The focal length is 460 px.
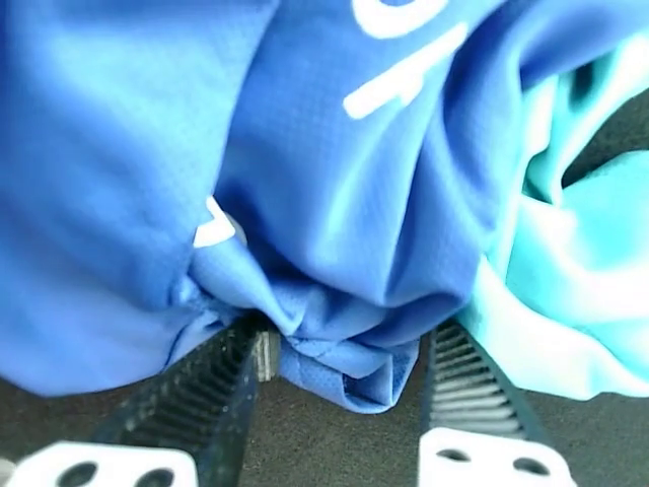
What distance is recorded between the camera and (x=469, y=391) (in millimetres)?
93

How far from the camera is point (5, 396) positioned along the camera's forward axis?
19.3cm

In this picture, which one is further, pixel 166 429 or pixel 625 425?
pixel 625 425

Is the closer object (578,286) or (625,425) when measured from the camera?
(578,286)

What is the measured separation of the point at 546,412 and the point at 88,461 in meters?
0.167

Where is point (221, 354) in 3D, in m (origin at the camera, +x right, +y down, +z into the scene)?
(-0.024, 0.026, 0.107)

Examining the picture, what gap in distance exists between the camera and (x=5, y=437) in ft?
0.658

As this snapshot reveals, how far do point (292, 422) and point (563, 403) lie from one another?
10.6 centimetres

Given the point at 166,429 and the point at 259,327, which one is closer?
the point at 166,429

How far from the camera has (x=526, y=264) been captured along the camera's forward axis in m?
0.126

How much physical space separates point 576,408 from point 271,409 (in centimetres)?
12.0

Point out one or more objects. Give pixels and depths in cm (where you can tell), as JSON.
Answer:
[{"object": "light cyan shirt", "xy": [568, 294], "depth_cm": 12.0}, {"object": "blue shirt", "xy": [305, 172]}]

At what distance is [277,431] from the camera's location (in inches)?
7.50

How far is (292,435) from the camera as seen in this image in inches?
7.51

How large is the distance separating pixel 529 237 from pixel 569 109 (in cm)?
3.5

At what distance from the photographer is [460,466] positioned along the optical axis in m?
0.072

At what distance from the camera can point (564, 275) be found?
12.0 cm

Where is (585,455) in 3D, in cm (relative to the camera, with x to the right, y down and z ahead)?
(10.5, 8.6, 18.5)
